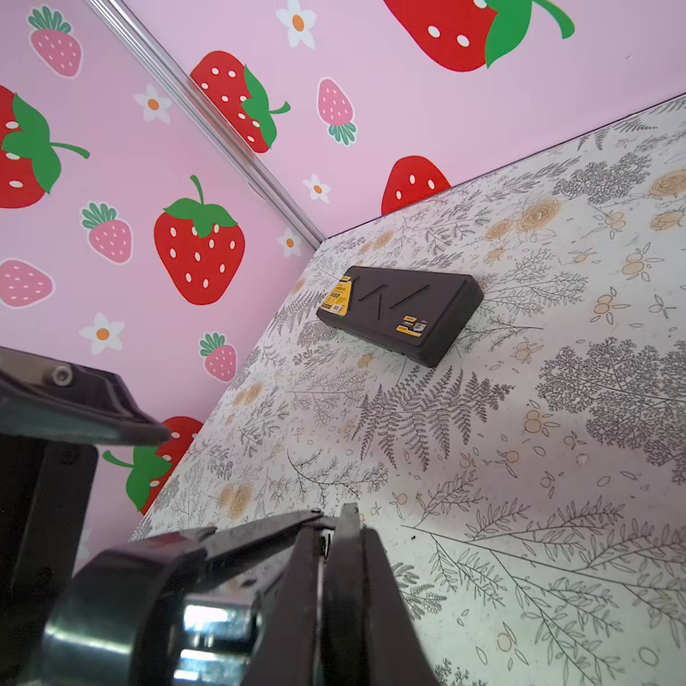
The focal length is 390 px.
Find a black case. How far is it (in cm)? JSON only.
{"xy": [410, 310], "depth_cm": 39.3}
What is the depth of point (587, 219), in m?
0.34
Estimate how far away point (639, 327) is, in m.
0.25
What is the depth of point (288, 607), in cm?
6.8
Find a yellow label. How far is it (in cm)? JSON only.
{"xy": [337, 301], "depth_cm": 52.8}
